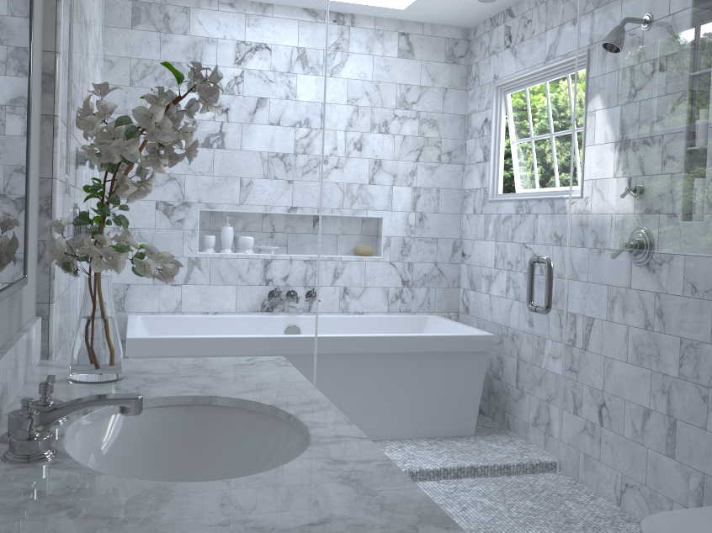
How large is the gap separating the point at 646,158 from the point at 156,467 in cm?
505

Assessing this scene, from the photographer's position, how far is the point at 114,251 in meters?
1.63

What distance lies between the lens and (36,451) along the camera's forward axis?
1.13 m

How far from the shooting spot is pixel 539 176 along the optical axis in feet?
20.7

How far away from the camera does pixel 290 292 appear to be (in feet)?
19.9

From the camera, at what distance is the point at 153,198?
20.7 feet

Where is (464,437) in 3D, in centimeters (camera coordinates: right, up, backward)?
(78, -122, -534)

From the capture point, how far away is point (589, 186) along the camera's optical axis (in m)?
5.73

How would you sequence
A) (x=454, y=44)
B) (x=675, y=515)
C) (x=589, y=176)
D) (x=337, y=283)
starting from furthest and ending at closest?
(x=454, y=44), (x=337, y=283), (x=589, y=176), (x=675, y=515)

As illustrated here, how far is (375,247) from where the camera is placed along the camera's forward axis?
641cm

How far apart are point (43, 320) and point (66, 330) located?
2.66 m

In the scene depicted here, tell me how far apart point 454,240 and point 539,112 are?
4.42 ft

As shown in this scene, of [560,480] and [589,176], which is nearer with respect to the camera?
[560,480]

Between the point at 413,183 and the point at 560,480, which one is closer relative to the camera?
the point at 560,480

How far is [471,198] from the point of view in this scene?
657 centimetres

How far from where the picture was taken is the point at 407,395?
5.25 m

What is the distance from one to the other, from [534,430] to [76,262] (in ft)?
14.2

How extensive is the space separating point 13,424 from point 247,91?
5.77m

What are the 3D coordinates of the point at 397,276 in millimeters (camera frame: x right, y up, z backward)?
(350, -80, -6260)

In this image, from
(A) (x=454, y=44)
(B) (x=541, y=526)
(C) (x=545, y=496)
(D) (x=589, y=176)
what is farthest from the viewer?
(A) (x=454, y=44)

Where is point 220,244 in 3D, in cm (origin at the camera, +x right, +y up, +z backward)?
(-113, 19, -627)

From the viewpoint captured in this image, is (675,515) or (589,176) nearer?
(675,515)

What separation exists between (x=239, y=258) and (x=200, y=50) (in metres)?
2.05
